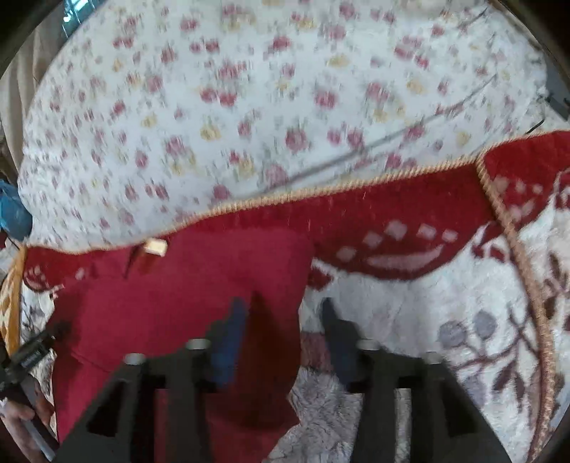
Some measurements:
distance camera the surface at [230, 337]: 85 mm
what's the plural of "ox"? oxen
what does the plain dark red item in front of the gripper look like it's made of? It looks like soft fabric.
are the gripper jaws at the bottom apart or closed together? They're apart, with a gap between them.
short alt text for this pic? Dark red item on floral upholstery
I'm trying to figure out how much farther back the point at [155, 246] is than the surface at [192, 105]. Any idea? 43 mm
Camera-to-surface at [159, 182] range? 264 mm
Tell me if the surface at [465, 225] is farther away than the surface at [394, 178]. no
